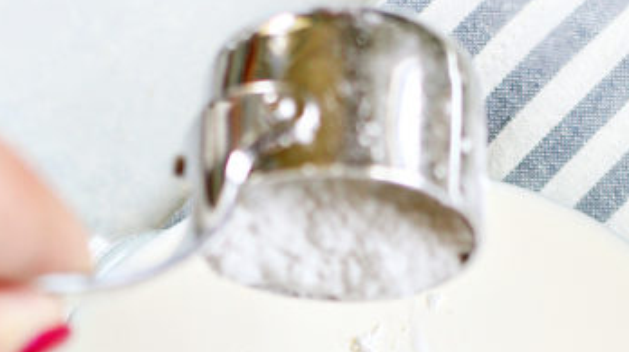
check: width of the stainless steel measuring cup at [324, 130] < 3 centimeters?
no
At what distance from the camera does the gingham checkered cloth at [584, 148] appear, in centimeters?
65.8 centimeters
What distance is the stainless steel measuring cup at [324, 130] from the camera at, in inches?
20.9 inches
